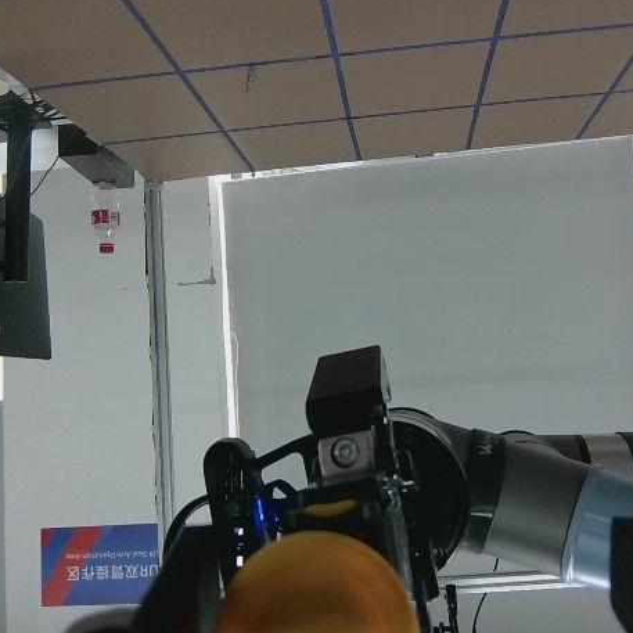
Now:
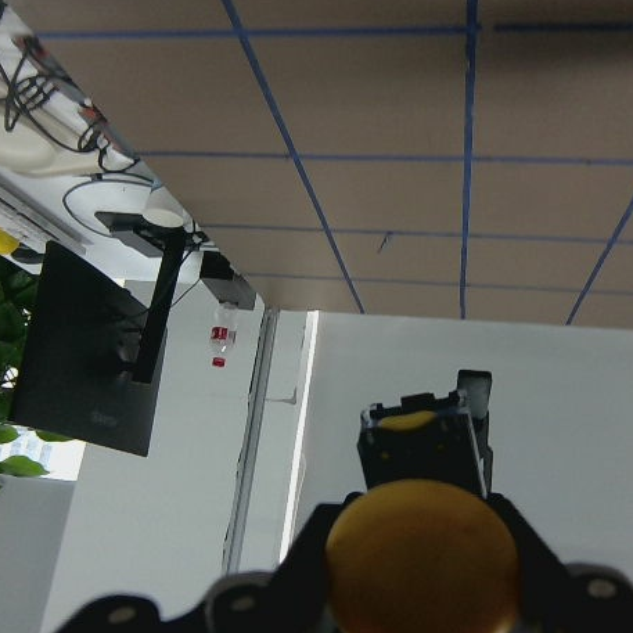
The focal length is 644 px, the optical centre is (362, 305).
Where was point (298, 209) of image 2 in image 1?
[137, 50]
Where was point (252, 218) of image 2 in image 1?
[88, 69]
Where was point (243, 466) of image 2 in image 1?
[155, 351]
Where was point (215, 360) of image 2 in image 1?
[102, 247]
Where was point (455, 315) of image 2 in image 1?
[350, 156]
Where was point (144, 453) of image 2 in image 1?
[48, 356]
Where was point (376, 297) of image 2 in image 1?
[261, 148]
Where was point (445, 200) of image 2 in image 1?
[301, 11]
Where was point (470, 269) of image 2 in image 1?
[352, 97]
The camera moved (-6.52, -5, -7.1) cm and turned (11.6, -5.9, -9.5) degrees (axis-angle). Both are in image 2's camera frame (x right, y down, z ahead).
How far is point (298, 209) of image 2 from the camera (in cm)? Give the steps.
Match in image 1: (137, 50)
Lens distortion: small
Corrected for the turn = (137, 50) rotated by (-11.6, 5.9, 9.5) degrees = (251, 171)
Disparity in x = 251 - 298 = -47 px
Pixels from centre = 251 - 362 = -111 px
Depth = (focal length * move right - pixels from centre * move ahead) / disparity = (644 * (-6.52) - (-111) * (-7.1)) / (-47) = (-4198.88 - 788.1) / (-47) = -4986.98 / (-47) = 106.1 cm
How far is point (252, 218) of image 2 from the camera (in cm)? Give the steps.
Match in image 1: (88, 69)
Lens distortion: small
Corrected for the turn = (88, 69) rotated by (-11.6, 5.9, 9.5) degrees = (204, 181)
Disparity in x = 204 - 252 = -48 px
Pixels from centre = 204 - 362 = -158 px
Depth = (focal length * move right - pixels from centre * move ahead) / disparity = (644 * (-6.52) - (-158) * (-7.1)) / (-48) = (-4198.88 - 1121.8) / (-48) = -5320.68 / (-48) = 110.8 cm
